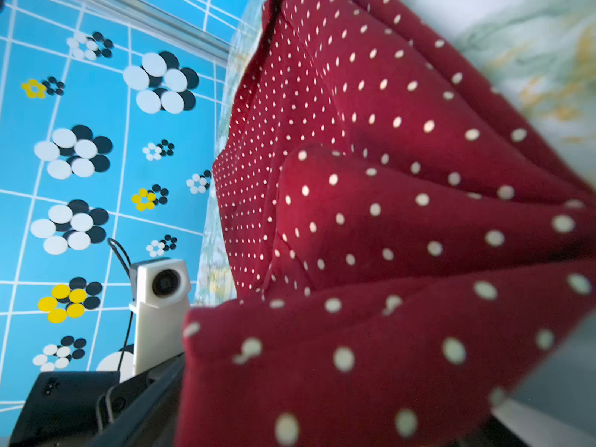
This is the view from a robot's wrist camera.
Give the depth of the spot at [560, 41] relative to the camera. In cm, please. Looks like 8 cm.
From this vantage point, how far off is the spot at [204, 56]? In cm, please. Looks like 60 cm.
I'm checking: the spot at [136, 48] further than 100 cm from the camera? No
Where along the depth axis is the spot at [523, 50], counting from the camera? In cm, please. 8 cm, roughly.
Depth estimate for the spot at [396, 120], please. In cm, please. I'd estimate 10 cm.
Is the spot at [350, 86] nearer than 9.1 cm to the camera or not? No
